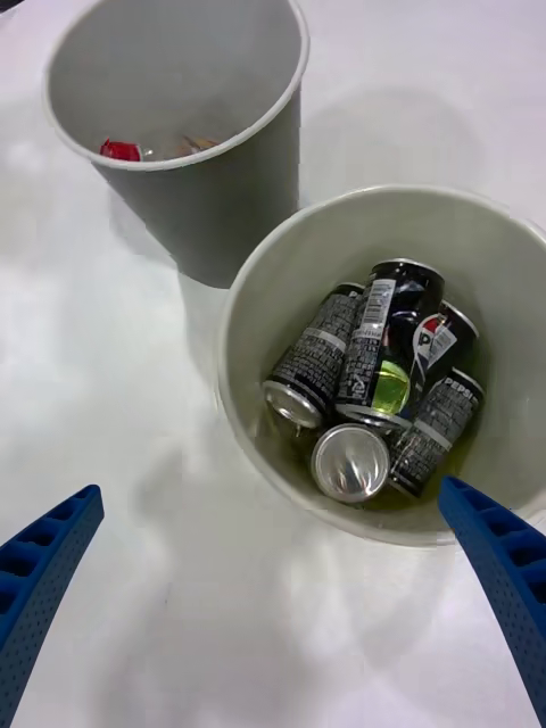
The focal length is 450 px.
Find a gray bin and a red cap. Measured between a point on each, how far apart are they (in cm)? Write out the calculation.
Gray bin: at (217, 229), depth ≈ 39.9 cm
Red cap: at (120, 149), depth ≈ 39.5 cm
Gap in the image plane ≈ 11.2 cm
Depth gap = 39.9 - 39.5 = 0.4 cm
Distance = sqrt(gap in the image plane^2 + depth gap^2) = sqrt(11.2^2 + 0.4^2) = 11.2 cm
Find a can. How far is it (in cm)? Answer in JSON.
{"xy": [386, 342], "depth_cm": 28.0}
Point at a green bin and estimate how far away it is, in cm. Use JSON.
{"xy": [243, 342], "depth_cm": 28.5}
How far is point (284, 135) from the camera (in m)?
0.338
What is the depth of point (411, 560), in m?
0.408
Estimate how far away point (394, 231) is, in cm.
30.2
